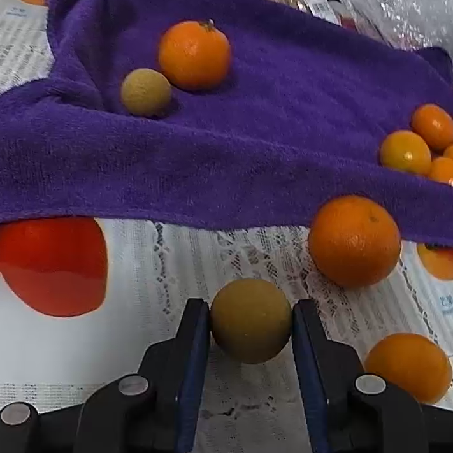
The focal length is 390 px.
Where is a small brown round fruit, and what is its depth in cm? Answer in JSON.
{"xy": [250, 311], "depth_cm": 11.2}
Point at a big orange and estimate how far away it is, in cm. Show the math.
Position in the image: (352, 236)
Opposite edges: (315, 216), (393, 268)
Size in the image = sqrt((393 - 315)**2 + (268 - 216)**2) = 94 px
Physical size ~ 4.0 cm
Distance from the camera = focal length * physical size / size in the image = 390 * 4.0 / 94 = 16.6 cm
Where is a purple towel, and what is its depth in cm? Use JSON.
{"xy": [327, 72], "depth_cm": 31.4}
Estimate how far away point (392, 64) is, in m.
0.35
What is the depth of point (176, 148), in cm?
14.1
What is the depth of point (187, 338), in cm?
9.5
